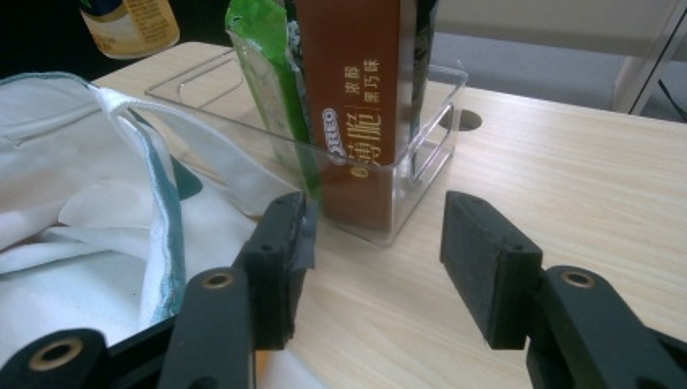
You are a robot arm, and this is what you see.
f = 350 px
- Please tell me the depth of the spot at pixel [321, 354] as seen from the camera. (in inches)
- The spot at pixel [321, 354] sits about 8 inches away.
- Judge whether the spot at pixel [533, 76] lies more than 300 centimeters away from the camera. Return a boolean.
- False
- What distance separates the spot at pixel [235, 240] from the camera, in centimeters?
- About 26 centimeters.
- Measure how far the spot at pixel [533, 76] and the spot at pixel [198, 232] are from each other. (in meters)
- That's roughly 1.98 meters.
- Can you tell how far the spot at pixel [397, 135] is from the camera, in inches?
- Looks like 8 inches.
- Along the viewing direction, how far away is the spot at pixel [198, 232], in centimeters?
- Roughly 25 centimeters.
